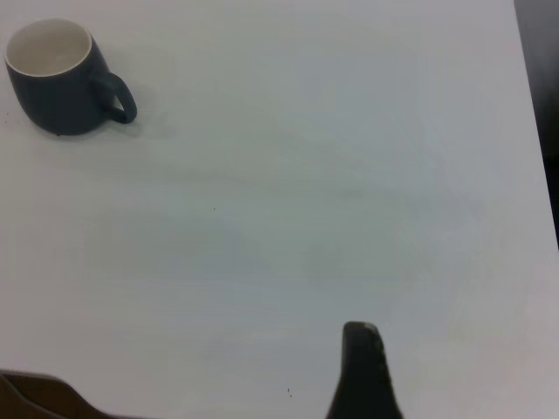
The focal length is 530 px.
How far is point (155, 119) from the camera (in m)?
0.581
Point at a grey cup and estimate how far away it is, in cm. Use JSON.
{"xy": [57, 83], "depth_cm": 49.2}
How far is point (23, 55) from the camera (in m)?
0.506
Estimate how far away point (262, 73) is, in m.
0.619
